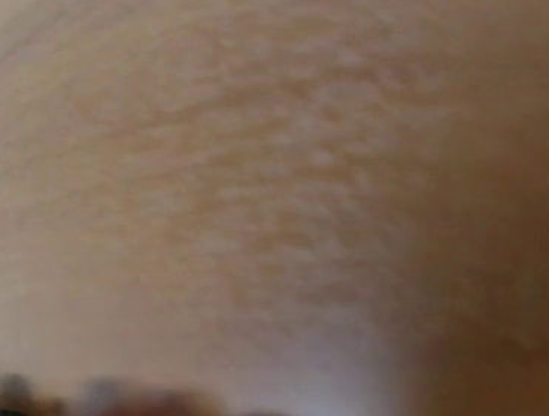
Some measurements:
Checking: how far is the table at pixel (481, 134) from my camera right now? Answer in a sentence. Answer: In camera coordinates, the table at pixel (481, 134) has a depth of 8.9 centimetres.
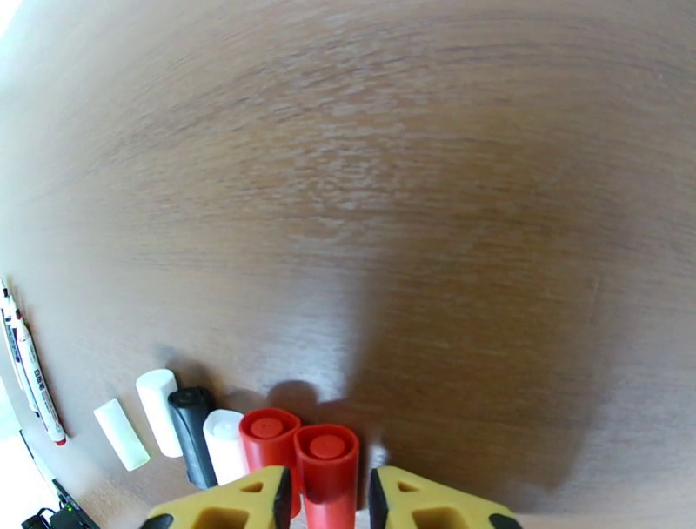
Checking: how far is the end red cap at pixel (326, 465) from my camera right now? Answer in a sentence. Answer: In camera coordinates, the end red cap at pixel (326, 465) has a depth of 8.2 centimetres.
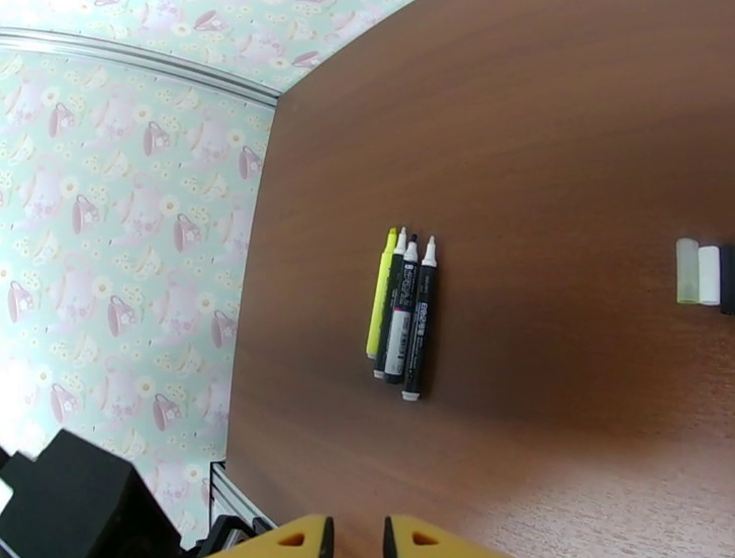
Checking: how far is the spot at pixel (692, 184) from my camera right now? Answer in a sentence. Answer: In camera coordinates, the spot at pixel (692, 184) has a depth of 19.7 centimetres.
